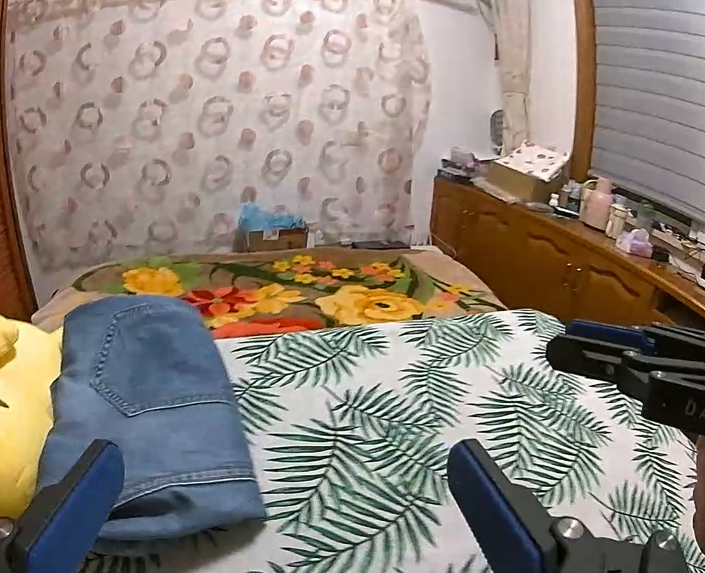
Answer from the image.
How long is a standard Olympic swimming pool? A standard Olympic swimming pool is 50 metres long.
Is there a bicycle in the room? No, there isn't.
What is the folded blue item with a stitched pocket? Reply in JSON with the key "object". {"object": "jeans"}
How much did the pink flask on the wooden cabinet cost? The photo can't tell us what the flask cost.
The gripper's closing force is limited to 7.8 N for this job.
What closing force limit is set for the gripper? The gripper's closing force is limited to 7.8 N.
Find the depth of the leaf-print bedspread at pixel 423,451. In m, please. The leaf-print bedspread at pixel 423,451 sits about 0.31 m away.
